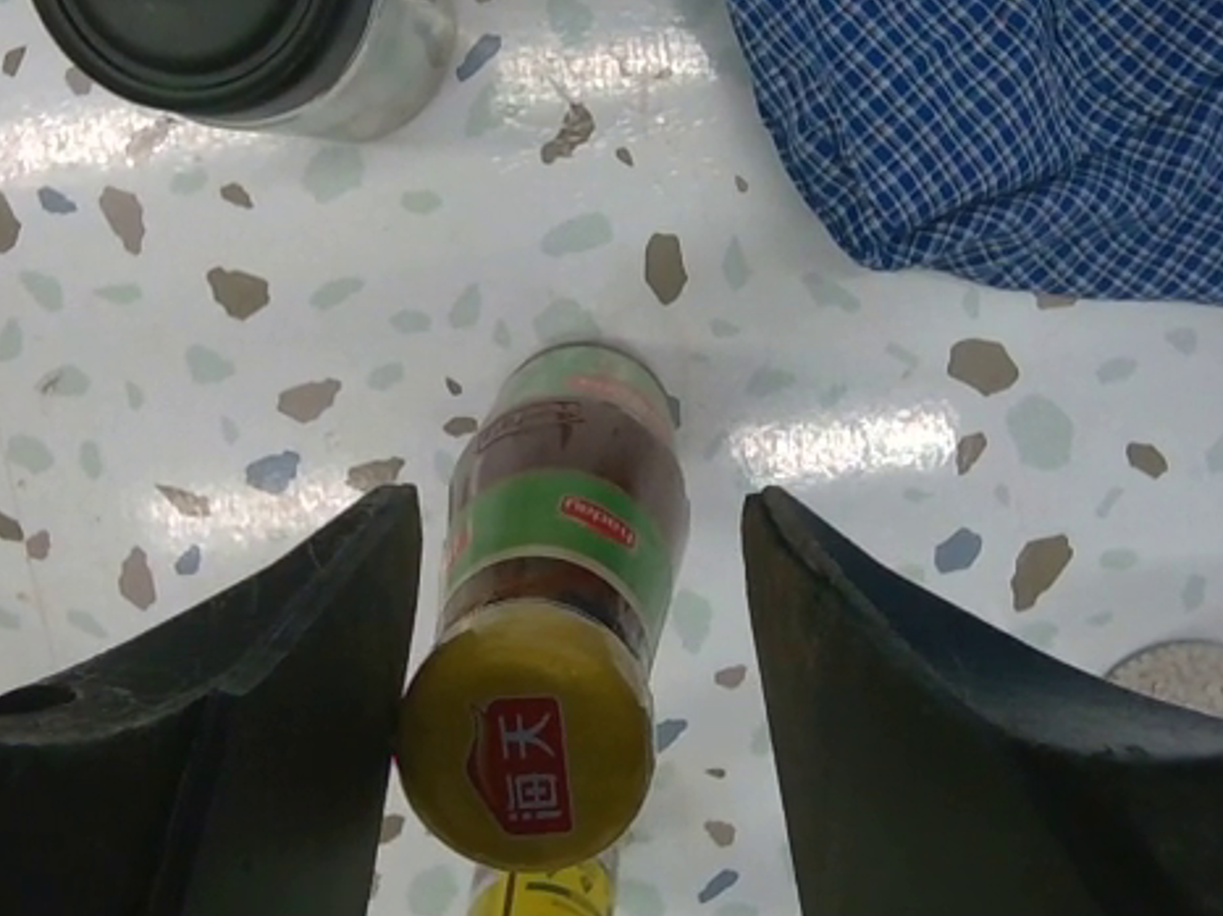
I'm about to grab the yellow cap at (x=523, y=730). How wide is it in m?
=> Roughly 0.031 meters.
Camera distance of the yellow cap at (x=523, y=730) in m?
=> Approximately 0.126 meters.
